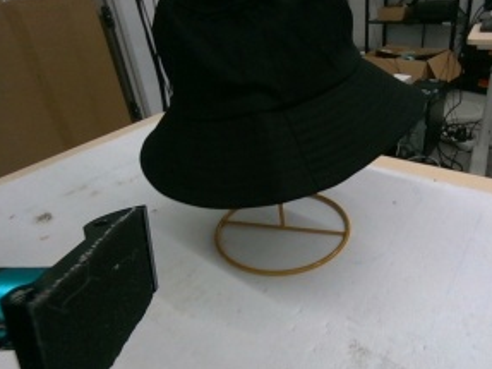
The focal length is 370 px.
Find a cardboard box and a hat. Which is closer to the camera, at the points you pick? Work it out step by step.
Cardboard box: pixel (422, 62), depth ~ 240.2 cm
Hat: pixel (285, 114), depth ~ 26.1 cm
Comparison: 26.1 < 240.2
Answer: hat
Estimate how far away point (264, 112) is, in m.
0.26
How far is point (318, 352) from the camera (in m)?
0.29
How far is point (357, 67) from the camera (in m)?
0.29
